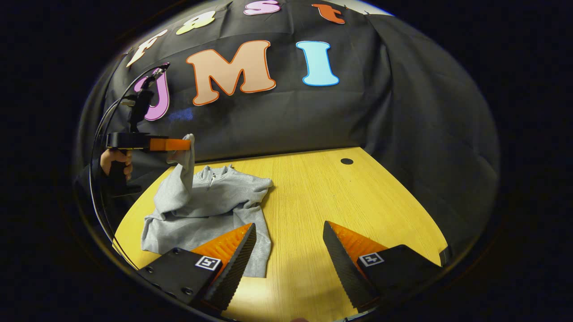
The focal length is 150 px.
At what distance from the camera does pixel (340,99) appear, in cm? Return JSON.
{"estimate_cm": 54.9}
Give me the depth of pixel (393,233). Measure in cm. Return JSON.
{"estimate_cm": 23.0}
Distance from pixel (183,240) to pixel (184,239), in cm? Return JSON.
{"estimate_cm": 0.6}
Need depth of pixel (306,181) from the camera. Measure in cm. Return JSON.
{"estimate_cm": 46.9}
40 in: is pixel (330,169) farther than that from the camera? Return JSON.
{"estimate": false}
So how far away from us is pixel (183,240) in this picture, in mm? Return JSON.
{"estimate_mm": 242}
